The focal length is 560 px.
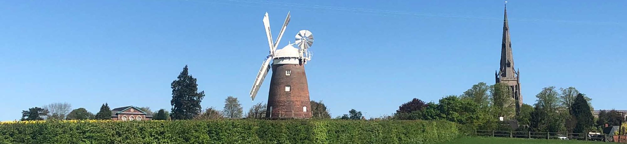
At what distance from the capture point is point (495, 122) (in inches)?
2323

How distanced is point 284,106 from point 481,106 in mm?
33429

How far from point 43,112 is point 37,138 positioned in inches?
2205

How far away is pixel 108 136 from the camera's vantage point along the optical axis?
17125 mm

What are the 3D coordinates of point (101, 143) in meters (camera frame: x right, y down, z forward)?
(-6.46, 2.18, 17.09)

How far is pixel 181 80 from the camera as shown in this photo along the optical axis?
70250mm

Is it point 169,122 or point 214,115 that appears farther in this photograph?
point 214,115

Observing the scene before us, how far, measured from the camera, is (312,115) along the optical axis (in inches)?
1626

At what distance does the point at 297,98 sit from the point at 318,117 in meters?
3.15

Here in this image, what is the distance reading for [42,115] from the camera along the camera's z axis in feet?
219

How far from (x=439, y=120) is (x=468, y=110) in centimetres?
1353

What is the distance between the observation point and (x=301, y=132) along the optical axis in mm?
23031

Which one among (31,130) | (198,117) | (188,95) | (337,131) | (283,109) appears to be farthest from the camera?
(188,95)

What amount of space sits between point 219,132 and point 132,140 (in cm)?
318

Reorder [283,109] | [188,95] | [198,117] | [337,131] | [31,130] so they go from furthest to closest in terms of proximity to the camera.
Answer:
[188,95] > [198,117] > [283,109] > [337,131] > [31,130]

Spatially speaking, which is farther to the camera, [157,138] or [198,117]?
[198,117]

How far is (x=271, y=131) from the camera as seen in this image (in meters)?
21.7

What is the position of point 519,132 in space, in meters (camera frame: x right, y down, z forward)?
(18.91, 5.53, 51.62)

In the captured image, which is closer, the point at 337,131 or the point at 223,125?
the point at 223,125

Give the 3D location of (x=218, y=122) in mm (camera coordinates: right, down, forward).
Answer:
(-3325, 1762, 19750)

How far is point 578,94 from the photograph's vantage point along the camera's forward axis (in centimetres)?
7350

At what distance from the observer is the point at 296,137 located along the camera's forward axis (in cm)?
2284

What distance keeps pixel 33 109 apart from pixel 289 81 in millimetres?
40090
